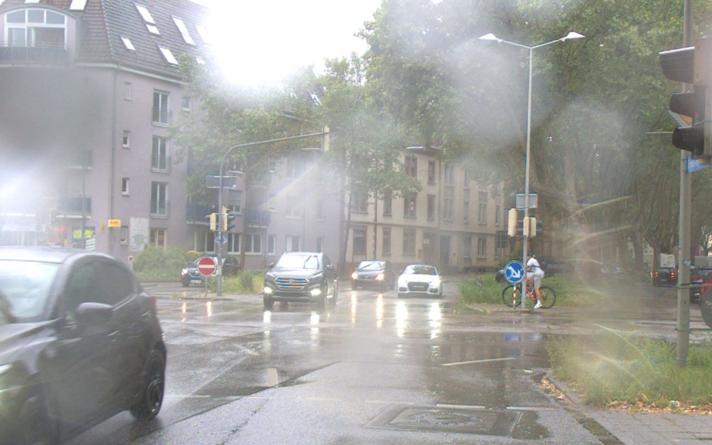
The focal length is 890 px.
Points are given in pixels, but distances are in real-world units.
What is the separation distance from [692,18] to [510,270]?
68.0ft

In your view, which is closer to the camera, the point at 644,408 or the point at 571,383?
the point at 644,408

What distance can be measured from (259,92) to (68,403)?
53.3m

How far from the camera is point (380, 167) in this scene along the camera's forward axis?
68720 millimetres

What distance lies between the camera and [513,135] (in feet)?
141

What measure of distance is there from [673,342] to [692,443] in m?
4.76

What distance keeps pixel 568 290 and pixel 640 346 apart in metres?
23.5

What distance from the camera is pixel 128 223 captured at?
5494 cm

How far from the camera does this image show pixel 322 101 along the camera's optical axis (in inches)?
2584

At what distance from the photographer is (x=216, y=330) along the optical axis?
30.1m

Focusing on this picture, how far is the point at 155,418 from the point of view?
7.89 meters

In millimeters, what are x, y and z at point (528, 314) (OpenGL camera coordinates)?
(5326, -2725, -27194)

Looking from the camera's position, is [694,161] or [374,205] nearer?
[694,161]

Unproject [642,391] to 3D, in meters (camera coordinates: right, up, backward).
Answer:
(3.06, -1.72, -9.26)

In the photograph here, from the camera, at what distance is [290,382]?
32.8 ft

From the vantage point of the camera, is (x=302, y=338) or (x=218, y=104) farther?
(x=218, y=104)

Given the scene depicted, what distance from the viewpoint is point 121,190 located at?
54480 mm

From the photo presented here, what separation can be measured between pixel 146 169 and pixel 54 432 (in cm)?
5175

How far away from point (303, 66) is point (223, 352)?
31.6 meters

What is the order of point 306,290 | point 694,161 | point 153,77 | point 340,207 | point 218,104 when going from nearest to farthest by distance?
1. point 694,161
2. point 306,290
3. point 218,104
4. point 153,77
5. point 340,207

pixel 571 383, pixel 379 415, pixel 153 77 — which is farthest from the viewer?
pixel 153 77

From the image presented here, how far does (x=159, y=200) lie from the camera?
57111 mm

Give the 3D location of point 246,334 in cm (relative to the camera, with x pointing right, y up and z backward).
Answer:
(-368, -357, -3012)
